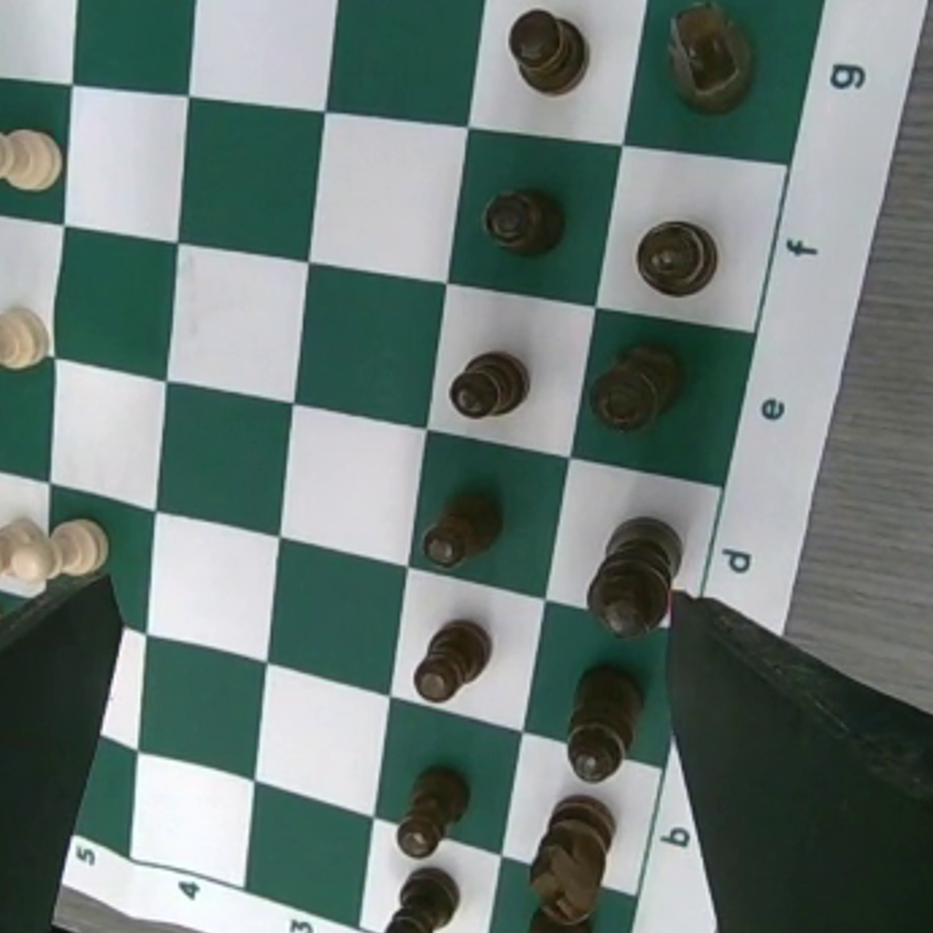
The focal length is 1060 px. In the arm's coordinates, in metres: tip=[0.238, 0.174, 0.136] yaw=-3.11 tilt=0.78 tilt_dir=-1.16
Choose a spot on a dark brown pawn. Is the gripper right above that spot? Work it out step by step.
Dark brown pawn: pixel (439, 793)
Going straight down, the gripper lands at: (559, 486)
Offset right in the picture ~ -0.028 m
Offset up in the picture ~ -0.083 m
Picture right, in the arm's axes = (cos(yaw), sin(yaw)) = (cos(-3.11), sin(-3.11)) = (-1.000, -0.032)
Picture up, in the arm's axes = (-sin(yaw), cos(yaw)) = (0.032, -1.000)
Move = offset right * picture right + offset up * picture up = -0.028 * (-1.000, -0.032) + (-0.083) * (0.032, -1.000) = (0.025, 0.084) m
Target = tip + move = (0.238, 0.174) + (0.025, 0.084) = (0.263, 0.258) m
Distance to move = sqrt(0.025**2 + 0.084**2) = 0.088 m
Lined up (within 0.02 m)? 0.088 >= 0.02, so no
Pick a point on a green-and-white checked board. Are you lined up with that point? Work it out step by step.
Green-and-white checked board: pixel (252, 31)
Going straight down, the gripper lands at: (559, 486)
Offset right in the picture ~ -0.079 m
Offset up in the picture ~ 0.112 m
Picture right, in the arm's axes = (cos(yaw), sin(yaw)) = (cos(-3.11), sin(-3.11)) = (-1.000, -0.032)
Picture up, in the arm's axes = (-sin(yaw), cos(yaw)) = (0.032, -1.000)
Move = offset right * picture right + offset up * picture up = -0.079 * (-1.000, -0.032) + 0.112 * (0.032, -1.000) = (0.083, -0.109) m
Target = tip + move = (0.238, 0.174) + (0.083, -0.109) = (0.321, 0.065) m
Distance to move = sqrt(0.083**2 + (-0.109)**2) = 0.137 m
Lined up (within 0.02 m)? 0.137 >= 0.02, so no
